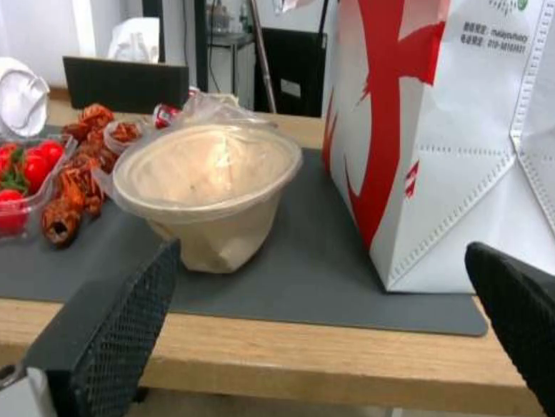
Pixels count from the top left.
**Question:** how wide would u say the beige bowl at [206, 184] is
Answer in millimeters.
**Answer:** The beige bowl at [206, 184] measures 139 mm across.

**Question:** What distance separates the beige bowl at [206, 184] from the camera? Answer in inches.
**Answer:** The beige bowl at [206, 184] lies at roughly 14.3 in from the camera.

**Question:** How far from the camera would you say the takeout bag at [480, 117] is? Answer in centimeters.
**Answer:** The depth of the takeout bag at [480, 117] is 25.1 cm.

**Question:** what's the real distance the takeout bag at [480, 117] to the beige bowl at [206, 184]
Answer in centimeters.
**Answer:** The distance of the takeout bag at [480, 117] from the beige bowl at [206, 184] is about 25.4 cm.

